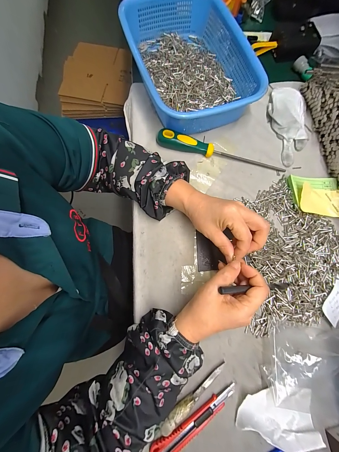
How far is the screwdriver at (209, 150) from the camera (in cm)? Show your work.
Opposite edges: (156, 136), (285, 172)
Physical size across the line of sight: about 24.8 cm
Size in the image = sqrt((285 - 156)^2 + (172 - 136)^2) = 134 px
Focal length: about 190 px
Depth = focal length * physical size / size in the image = 190 * 24.8 / 134 = 35.2 cm
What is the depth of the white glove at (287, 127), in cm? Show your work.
Opposite edges: (283, 87), (289, 167)
Physical size across the line of sight: about 16.4 cm
Size in the image = sqrt((289 - 283)^2 + (167 - 87)^2) = 80 px
Depth = focal length * physical size / size in the image = 190 * 16.4 / 80 = 38.9 cm
